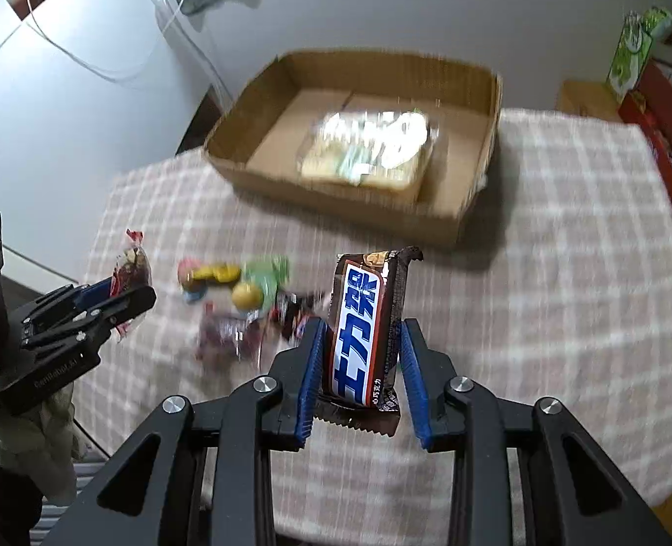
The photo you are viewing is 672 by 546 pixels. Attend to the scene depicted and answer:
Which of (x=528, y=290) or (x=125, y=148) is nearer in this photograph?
(x=528, y=290)

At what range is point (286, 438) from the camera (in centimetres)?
6.8

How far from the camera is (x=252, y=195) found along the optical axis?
0.31 metres

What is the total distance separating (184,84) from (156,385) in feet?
2.28

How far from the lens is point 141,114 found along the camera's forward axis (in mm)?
485

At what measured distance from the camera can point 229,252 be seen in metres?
0.29

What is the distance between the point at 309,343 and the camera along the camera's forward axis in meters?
0.10

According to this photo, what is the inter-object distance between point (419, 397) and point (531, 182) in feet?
0.77

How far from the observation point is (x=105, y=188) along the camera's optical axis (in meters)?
0.43

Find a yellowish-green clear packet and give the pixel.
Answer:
(372, 145)

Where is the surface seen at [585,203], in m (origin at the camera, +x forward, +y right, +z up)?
(0.197, 0.221, 0.058)

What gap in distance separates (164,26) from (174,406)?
0.82 metres

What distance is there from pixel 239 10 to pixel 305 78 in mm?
422

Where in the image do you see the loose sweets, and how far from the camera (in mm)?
(239, 288), 254 mm

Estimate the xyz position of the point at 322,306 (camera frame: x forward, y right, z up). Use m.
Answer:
(0.240, -0.011, -0.027)

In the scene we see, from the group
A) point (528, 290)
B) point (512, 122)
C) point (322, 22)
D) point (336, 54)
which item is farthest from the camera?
point (322, 22)

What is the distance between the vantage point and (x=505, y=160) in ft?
0.77

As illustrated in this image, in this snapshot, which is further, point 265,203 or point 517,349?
point 265,203

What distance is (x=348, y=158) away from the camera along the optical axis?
23.7cm
